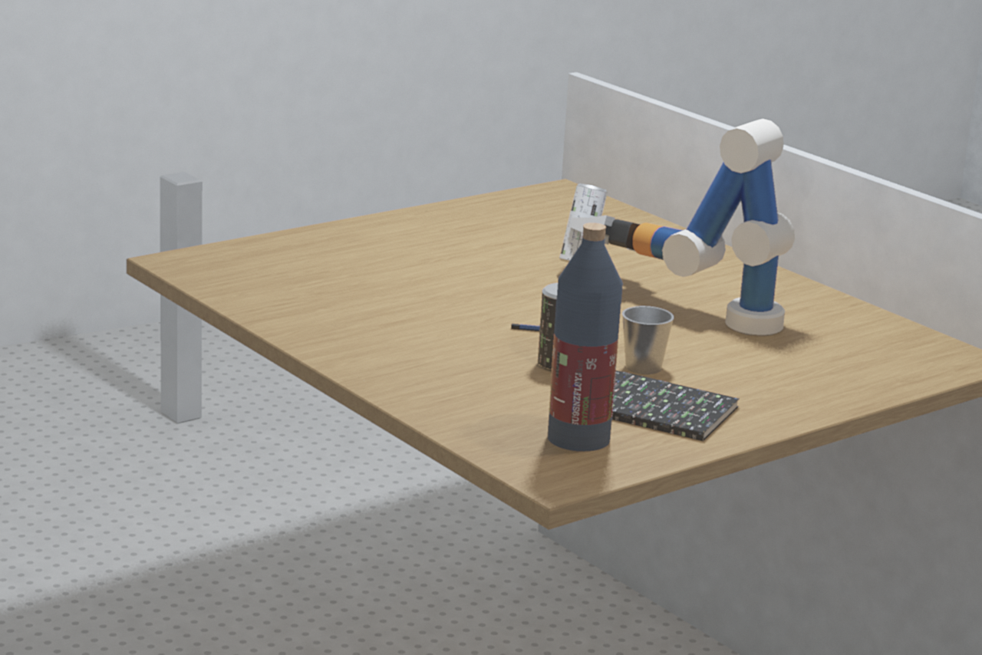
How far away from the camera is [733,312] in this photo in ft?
10.930

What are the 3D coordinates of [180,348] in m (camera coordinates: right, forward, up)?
(-0.698, 4.711, -0.047)

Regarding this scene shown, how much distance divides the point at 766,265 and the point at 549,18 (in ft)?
8.256

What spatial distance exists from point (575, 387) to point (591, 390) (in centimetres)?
2.2

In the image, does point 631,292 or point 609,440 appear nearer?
point 609,440

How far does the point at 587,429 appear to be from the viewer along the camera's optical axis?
112.77 inches

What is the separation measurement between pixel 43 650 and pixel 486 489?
133.8 cm

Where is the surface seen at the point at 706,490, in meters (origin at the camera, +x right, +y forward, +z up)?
(0.403, 3.913, -0.304)

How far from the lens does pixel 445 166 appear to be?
18.613ft

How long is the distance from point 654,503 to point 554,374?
1.231 meters

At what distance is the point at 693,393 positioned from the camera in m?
3.058

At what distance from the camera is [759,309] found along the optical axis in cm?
332.8

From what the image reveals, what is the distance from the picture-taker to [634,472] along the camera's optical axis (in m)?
2.822

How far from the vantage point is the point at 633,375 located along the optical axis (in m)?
3.109

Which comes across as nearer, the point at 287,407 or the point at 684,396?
the point at 684,396

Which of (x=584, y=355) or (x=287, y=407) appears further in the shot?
(x=287, y=407)

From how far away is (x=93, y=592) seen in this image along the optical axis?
13.178ft
